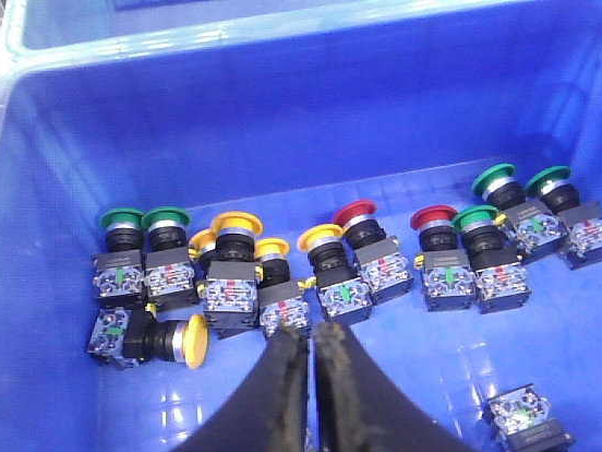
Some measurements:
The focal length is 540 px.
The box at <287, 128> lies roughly 31.0cm from the fingertips.
